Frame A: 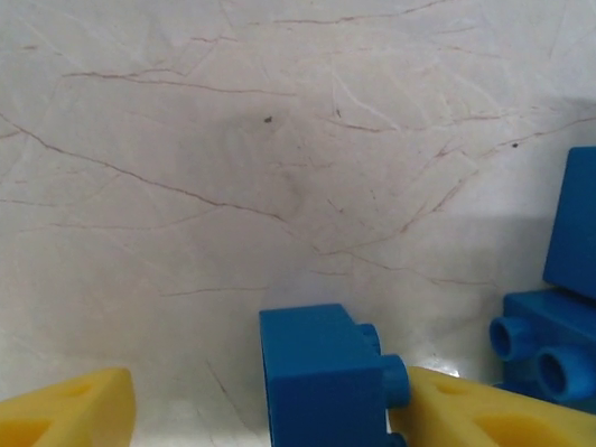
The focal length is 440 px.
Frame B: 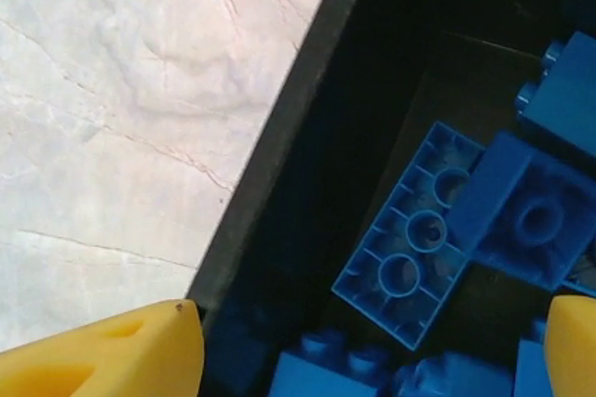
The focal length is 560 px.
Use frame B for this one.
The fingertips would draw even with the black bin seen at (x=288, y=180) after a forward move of 51 mm.
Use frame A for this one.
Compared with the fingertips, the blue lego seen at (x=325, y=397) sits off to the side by 10 mm right.
